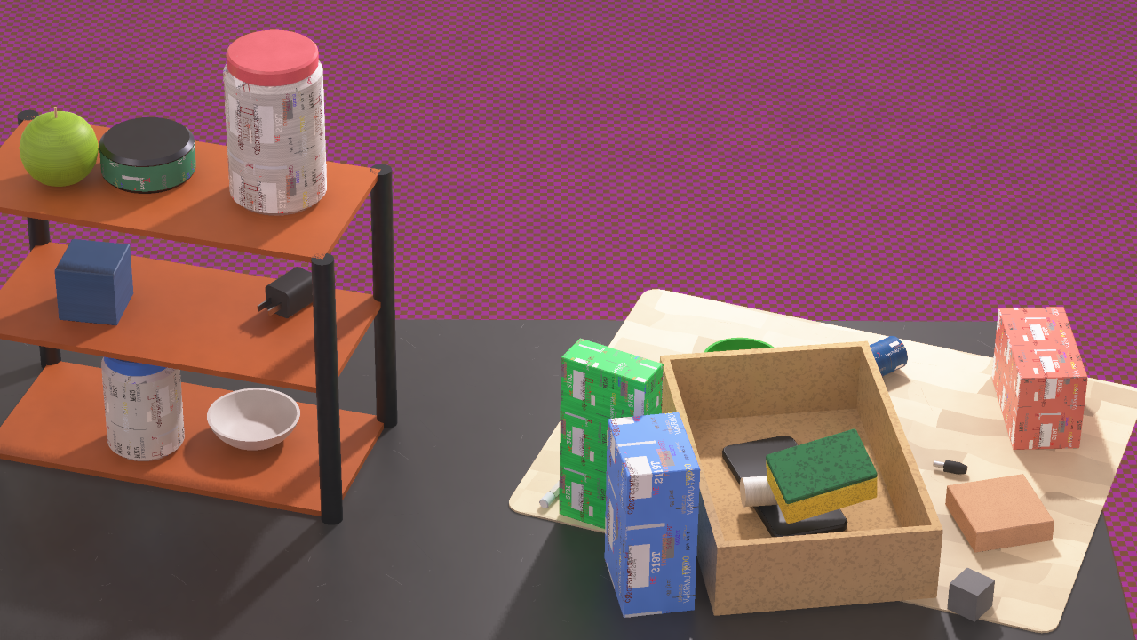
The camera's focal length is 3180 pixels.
Q1. What distance is the box at (999,513) from the camera at? Reply in plain English.
A1. Close to 2.88 meters.

Q2. The can at (147,155) is less than 2 meters from camera, true? (Y/N)
A2. N

Q3. Depth check: is the jar at (142,409) in front of the surface at (582,264) from the camera's point of view? (Y/N)
A3. Y

Q4. The jar at (142,409) from the can at (147,155), distance? Reply in plain English.
A4. Roughly 0.25 meters.

Q5. the depth at the surface at (385,224)? Reply in plain English.
A5. The surface at (385,224) sits about 2.90 meters away.

Q6. distance camera the surface at (686,417)
Reply in plain English.
A6. I'd say 2.92 meters.

